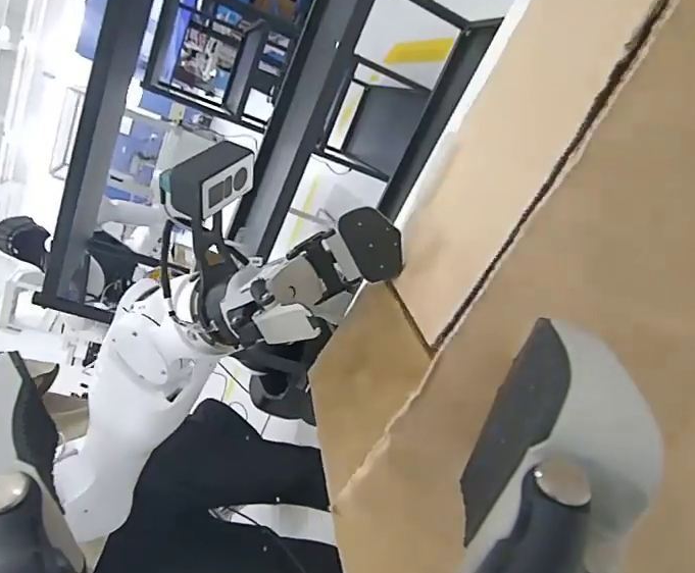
Query: Tell me the distance between the camera and the spot at pixel (225, 506).
Result: roughly 908 millimetres
Query: Work out how far the spot at pixel (147, 520) is from the camera's viewpoint.
Result: roughly 828 millimetres
Query: Which is farther away in this picture, the spot at pixel (481, 524) or the spot at pixel (198, 499)?
Result: the spot at pixel (198, 499)
Query: What's the depth of the spot at pixel (319, 282) in this frame?
Result: roughly 381 millimetres
Query: What is the depth value of the spot at pixel (204, 443)?
Result: roughly 890 millimetres
Query: Does the spot at pixel (484, 465) lie beyond 60 millimetres of the camera?
Result: yep
Query: How long would a straight line from the spot at pixel (481, 524) to the spot at pixel (147, 520) be?
Result: roughly 913 millimetres
